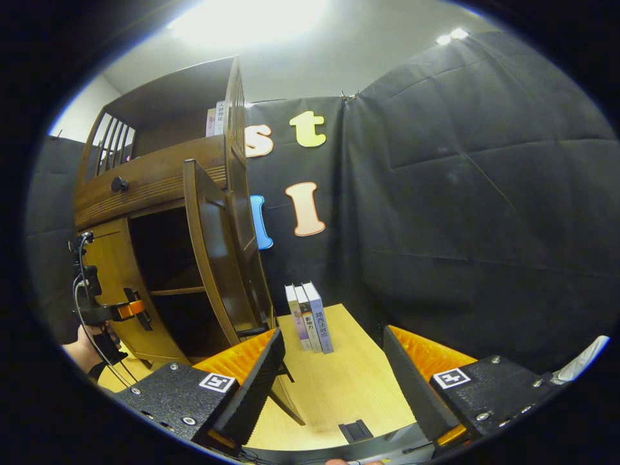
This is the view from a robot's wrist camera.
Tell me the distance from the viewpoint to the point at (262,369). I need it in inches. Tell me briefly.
The point at (262,369) sits 3.6 in from the camera.
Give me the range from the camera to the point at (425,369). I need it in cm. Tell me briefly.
The estimated depth of the point at (425,369) from the camera is 7.3 cm.
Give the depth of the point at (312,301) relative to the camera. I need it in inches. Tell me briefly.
The point at (312,301) has a depth from the camera of 20.4 in.
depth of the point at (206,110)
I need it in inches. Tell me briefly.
The point at (206,110) sits 23.2 in from the camera.
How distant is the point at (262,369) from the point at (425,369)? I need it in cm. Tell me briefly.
Measured point to point, the point at (425,369) and the point at (262,369) are 9.0 cm apart.
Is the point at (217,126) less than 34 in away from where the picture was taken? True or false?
true
